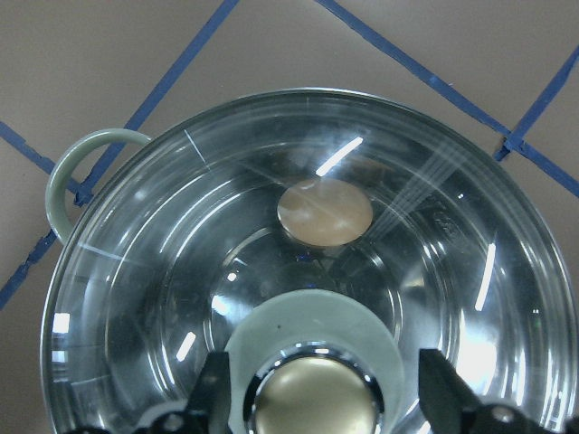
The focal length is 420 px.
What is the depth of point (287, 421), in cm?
13.1
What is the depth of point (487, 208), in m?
0.202
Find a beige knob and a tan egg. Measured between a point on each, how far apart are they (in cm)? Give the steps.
Beige knob: at (314, 395), depth ≈ 13.4 cm
Tan egg: at (324, 212), depth ≈ 25.2 cm
Difference in the image plane ≈ 6.1 cm
Depth difference = 25.2 − 13.4 = 11.8 cm
Distance = √(difference in the image plane² + depth difference²) = √(6.1² + 11.8²) = 13.3 cm
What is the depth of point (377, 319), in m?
0.160
